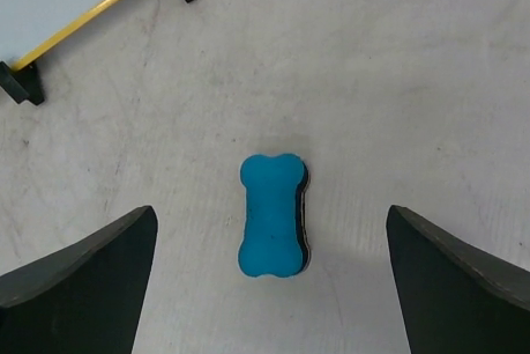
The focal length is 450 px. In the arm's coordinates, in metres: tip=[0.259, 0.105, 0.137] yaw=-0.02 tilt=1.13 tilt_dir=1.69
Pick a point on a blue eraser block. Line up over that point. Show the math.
Blue eraser block: at (274, 248)
Where the gripper would land: (338, 243)
Gap right in the image ≈ -0.033 m
Gap up in the image ≈ -0.003 m
Image right, in the arm's axes = (cos(yaw), sin(yaw)) = (cos(-0.02), sin(-0.02)) = (1.000, -0.020)
Image up, in the arm's axes = (-sin(yaw), cos(yaw)) = (0.020, 1.000)
Move = gap right × image right + gap up × image up = -0.033 × (1.000, -0.020) + (-0.003) × (0.020, 1.000) = (-0.033, -0.002) m
Goal = tip + move = (0.259, 0.105) + (-0.033, -0.002) = (0.226, 0.103) m
Distance to move = √((-0.033)² + (-0.002)²) = 0.033 m
Lined up to begin with (within 0.02 m)? 0.033 ≥ 0.02, so no
